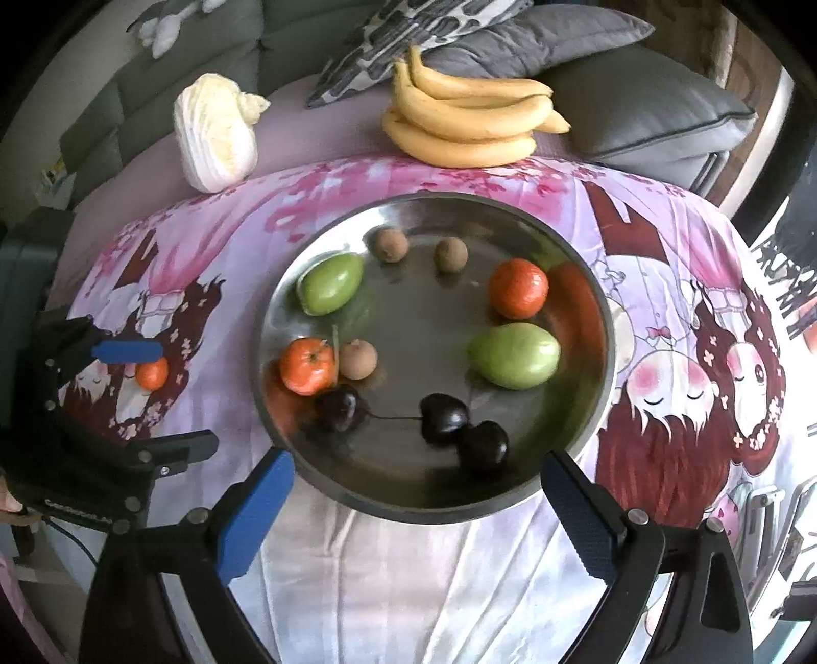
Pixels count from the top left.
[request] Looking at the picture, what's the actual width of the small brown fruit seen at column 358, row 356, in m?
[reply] 0.024 m
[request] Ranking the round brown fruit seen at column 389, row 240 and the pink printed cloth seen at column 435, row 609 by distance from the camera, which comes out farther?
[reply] the round brown fruit
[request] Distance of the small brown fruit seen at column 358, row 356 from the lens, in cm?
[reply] 19.4 cm
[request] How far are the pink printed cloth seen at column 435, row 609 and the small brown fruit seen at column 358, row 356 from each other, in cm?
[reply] 16.7 cm
